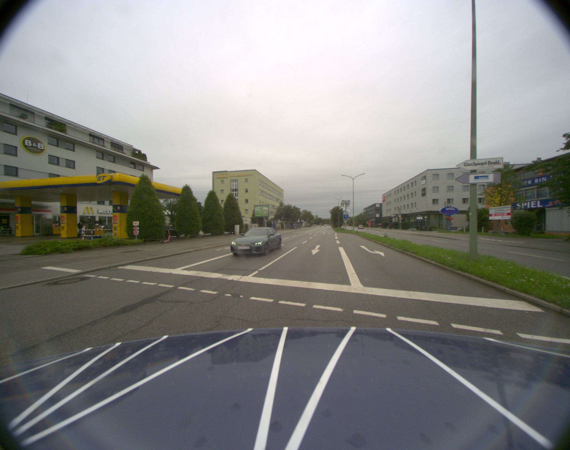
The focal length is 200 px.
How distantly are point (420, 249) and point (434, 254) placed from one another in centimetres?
215

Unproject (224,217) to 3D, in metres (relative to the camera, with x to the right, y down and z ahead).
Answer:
(-8.04, -1.25, 25.96)

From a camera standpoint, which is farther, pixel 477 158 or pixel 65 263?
pixel 65 263

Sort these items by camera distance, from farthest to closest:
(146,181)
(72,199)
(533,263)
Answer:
(72,199)
(146,181)
(533,263)

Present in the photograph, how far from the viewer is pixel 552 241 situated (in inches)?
662

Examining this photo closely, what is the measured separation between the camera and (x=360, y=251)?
11881 mm

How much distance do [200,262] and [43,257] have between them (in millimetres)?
7674

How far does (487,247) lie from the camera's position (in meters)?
15.1

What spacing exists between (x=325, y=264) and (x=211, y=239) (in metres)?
15.7

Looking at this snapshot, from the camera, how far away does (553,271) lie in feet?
23.6

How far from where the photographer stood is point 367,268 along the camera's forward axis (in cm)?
749

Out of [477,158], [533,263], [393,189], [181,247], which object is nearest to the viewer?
[477,158]

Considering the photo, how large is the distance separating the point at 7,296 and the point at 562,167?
27789mm

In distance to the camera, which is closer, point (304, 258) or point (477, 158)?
point (477, 158)

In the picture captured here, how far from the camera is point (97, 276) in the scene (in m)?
7.09

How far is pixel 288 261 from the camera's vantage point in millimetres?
9190

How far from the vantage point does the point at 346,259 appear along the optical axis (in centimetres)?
928

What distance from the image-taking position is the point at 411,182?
6125 centimetres

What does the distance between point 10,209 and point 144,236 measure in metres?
26.9

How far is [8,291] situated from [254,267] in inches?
269

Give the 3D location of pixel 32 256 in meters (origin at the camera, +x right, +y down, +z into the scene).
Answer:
(-12.39, 1.43, 9.77)

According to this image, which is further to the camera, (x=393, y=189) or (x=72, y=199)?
(x=393, y=189)

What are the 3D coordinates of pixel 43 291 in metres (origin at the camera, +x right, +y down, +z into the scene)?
(-6.61, 1.75, 5.46)
